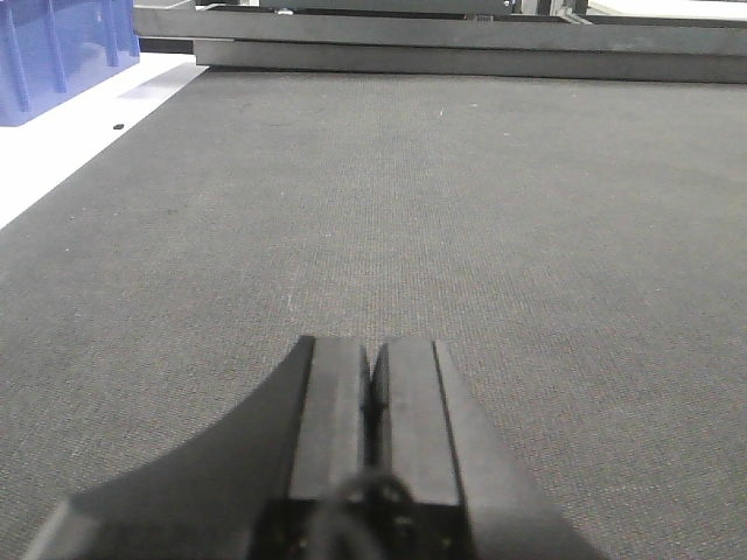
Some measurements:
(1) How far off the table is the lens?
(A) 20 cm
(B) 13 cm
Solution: (A) 20 cm
